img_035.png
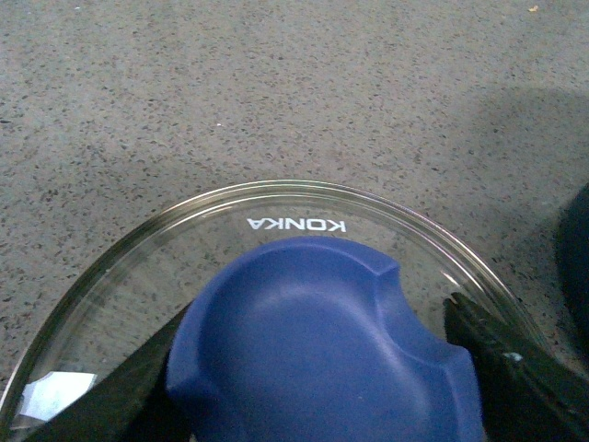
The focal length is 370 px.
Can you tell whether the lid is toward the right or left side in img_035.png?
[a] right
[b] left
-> b
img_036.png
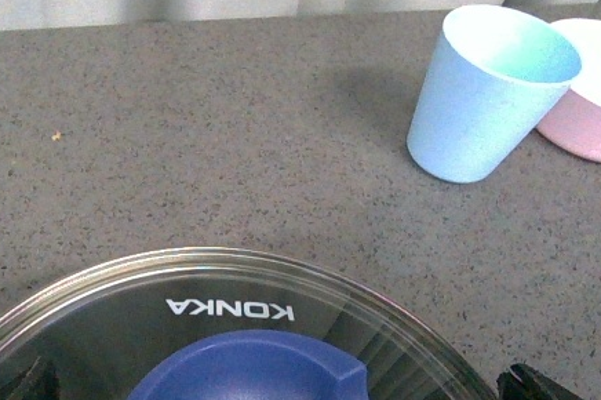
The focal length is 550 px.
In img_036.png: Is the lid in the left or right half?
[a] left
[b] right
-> a
